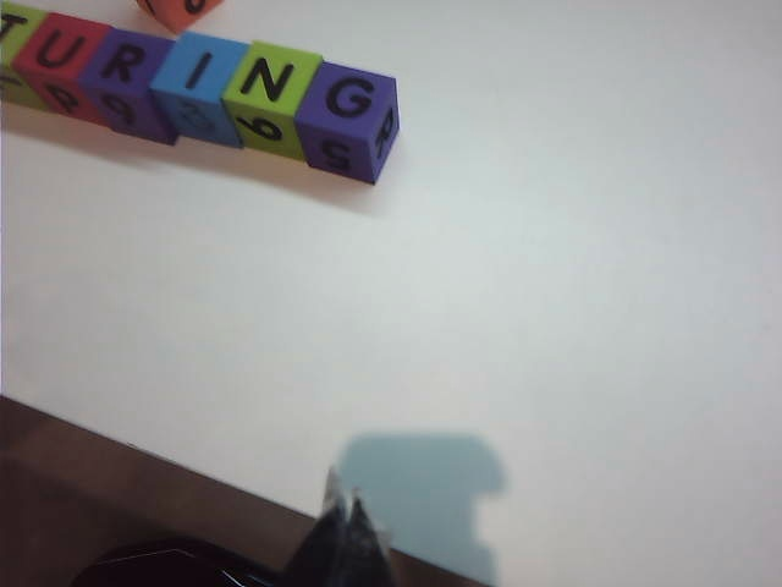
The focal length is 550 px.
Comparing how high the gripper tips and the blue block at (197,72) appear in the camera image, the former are lower.
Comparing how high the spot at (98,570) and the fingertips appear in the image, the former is lower.
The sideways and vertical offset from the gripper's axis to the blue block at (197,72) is 12.7 centimeters to the left and 1.4 centimeters up.
